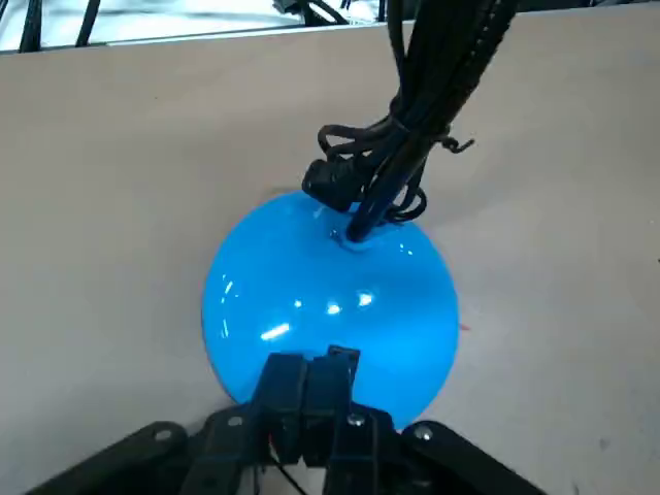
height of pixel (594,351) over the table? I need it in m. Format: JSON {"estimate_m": 0.000}
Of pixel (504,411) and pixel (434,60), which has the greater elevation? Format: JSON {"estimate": "pixel (434,60)"}
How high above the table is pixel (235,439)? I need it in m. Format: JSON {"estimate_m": 0.111}
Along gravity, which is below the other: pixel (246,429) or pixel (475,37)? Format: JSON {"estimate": "pixel (246,429)"}
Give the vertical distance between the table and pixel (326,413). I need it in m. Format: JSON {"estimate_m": 0.099}
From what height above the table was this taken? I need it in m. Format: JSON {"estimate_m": 0.214}
